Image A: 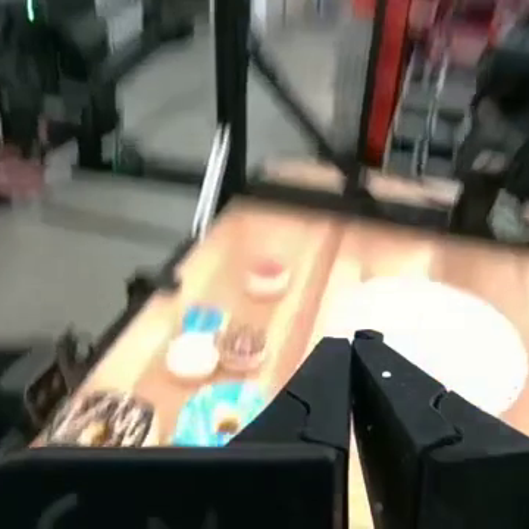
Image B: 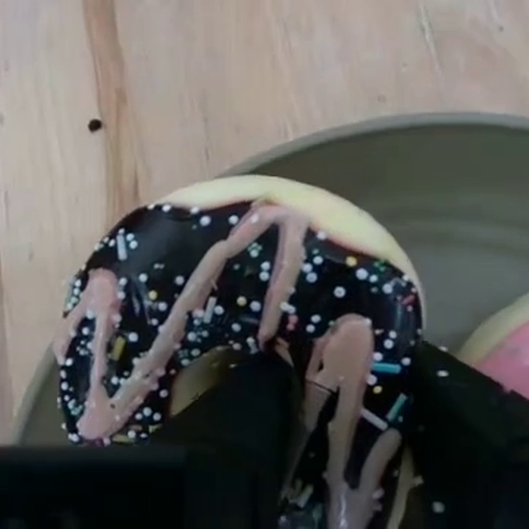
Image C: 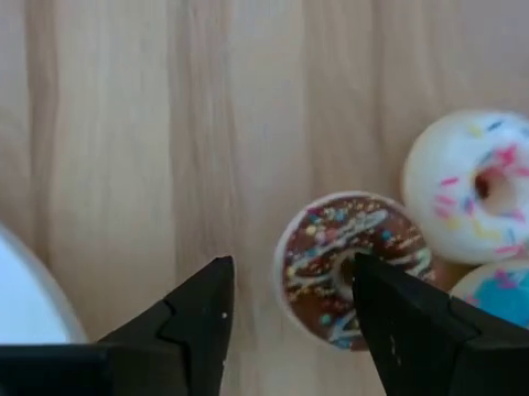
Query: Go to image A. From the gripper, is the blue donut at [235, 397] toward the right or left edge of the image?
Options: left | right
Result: left
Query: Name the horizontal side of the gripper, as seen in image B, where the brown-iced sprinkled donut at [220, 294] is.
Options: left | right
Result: left
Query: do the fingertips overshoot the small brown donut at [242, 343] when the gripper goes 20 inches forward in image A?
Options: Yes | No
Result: Yes
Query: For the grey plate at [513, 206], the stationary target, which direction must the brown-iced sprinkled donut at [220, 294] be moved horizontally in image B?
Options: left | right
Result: right
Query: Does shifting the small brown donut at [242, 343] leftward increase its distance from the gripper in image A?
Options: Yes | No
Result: Yes
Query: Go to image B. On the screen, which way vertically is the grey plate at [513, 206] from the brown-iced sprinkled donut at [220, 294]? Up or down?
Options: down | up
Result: up
